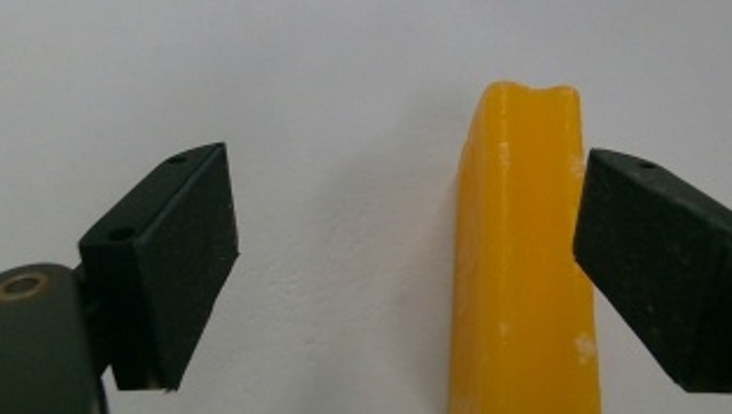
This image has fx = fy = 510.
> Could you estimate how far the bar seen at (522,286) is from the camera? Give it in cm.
13.4
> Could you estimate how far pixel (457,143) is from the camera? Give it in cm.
22.2
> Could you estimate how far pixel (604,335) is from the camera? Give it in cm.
19.4
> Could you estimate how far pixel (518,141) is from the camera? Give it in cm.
15.0
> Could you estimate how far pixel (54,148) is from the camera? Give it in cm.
21.9
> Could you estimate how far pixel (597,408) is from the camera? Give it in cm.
12.4
